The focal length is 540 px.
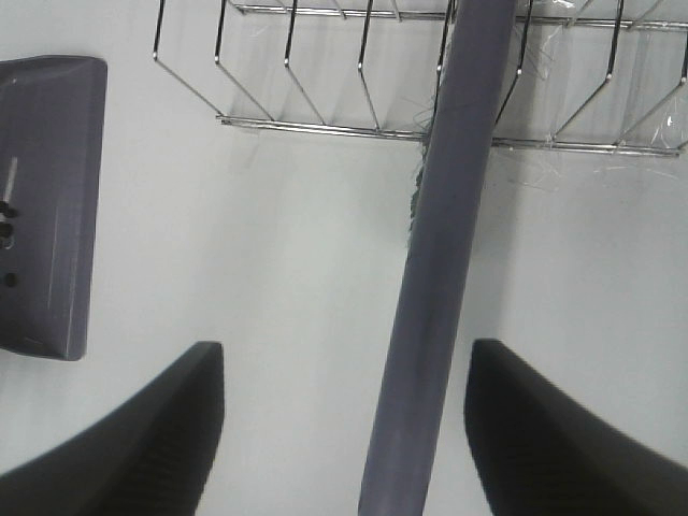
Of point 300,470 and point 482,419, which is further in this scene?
point 300,470

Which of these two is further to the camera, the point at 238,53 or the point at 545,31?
the point at 238,53

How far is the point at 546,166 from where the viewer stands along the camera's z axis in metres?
0.350

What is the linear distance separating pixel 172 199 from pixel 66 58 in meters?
0.133

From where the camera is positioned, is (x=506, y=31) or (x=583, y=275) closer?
(x=506, y=31)

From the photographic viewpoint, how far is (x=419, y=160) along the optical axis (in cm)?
36.4

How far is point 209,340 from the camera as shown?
1.264ft

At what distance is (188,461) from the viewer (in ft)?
0.316

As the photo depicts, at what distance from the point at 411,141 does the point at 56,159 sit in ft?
0.864

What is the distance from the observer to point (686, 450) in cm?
33.3

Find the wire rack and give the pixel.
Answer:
[324, 119]

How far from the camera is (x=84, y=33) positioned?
405 mm

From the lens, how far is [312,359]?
1.223 feet

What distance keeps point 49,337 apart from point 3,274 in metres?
0.061

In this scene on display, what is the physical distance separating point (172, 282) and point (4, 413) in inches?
6.63

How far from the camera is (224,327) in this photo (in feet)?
1.258

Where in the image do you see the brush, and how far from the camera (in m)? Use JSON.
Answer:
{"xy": [446, 270], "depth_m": 0.234}

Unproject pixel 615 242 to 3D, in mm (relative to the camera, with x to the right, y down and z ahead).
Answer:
(171, 2, 342)

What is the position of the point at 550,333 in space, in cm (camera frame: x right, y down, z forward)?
(13.3, 6.1, 34.7)
